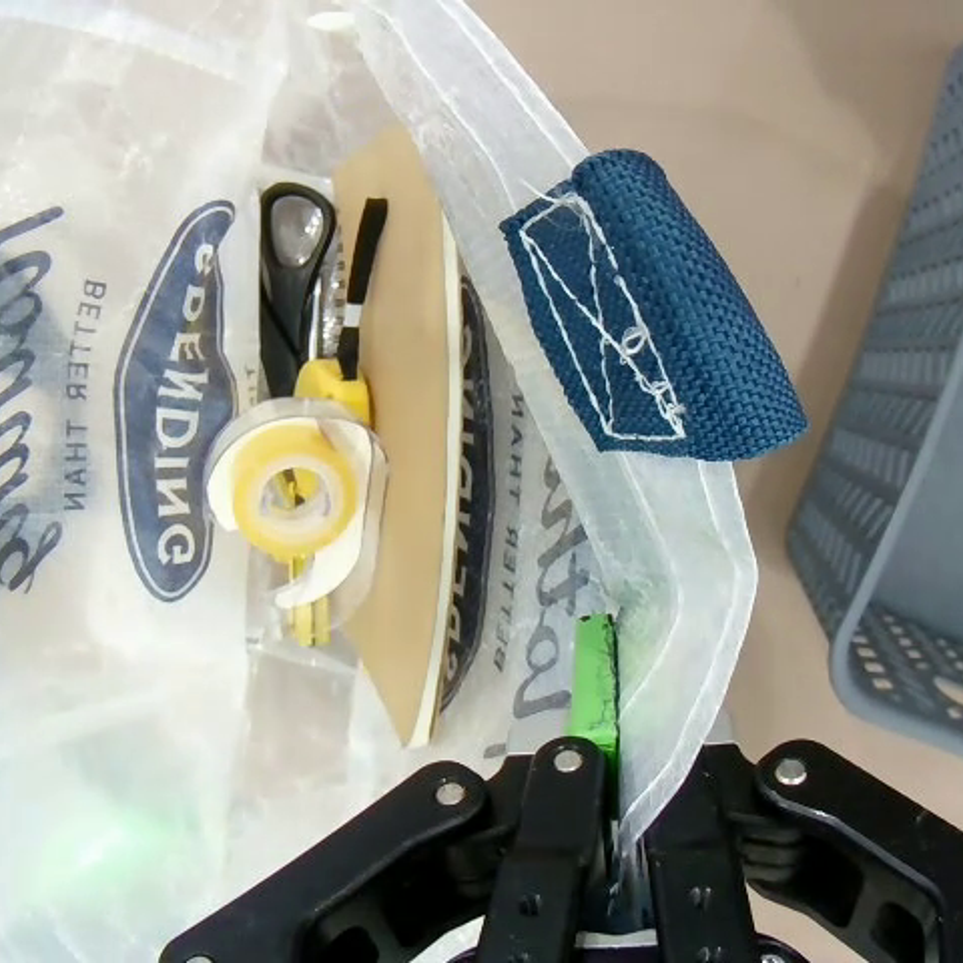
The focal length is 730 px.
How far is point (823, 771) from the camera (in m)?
0.09
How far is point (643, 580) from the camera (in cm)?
12.6
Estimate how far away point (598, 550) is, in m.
0.13
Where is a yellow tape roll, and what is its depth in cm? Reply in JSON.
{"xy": [283, 530], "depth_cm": 20.9}
